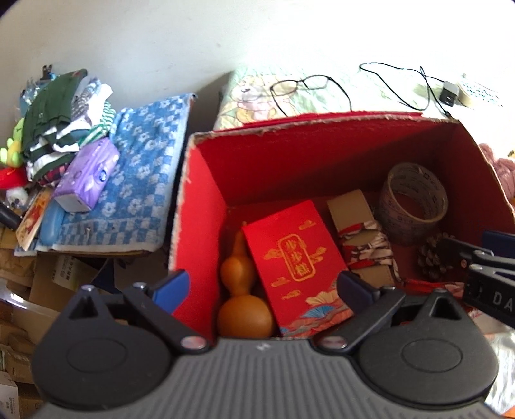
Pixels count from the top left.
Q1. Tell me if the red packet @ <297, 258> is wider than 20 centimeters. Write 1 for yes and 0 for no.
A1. 0

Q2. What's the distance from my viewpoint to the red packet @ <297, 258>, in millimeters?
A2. 229 millimeters.

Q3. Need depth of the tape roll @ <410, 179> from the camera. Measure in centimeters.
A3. 26.5 centimeters.

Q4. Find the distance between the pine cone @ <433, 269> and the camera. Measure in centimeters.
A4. 21.6 centimeters.

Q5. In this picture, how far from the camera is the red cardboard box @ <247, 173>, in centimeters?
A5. 26.5 centimeters.

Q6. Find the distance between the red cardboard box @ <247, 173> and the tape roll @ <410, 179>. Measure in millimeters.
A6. 205 millimeters.

